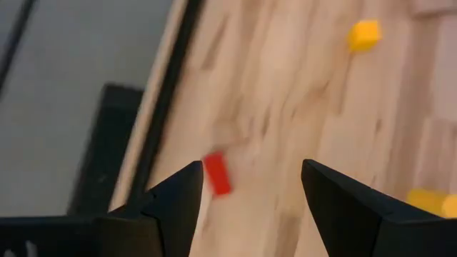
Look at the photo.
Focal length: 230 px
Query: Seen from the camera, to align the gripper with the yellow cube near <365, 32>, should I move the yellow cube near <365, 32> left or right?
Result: left
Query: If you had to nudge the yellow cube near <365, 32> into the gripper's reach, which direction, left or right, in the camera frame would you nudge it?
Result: left
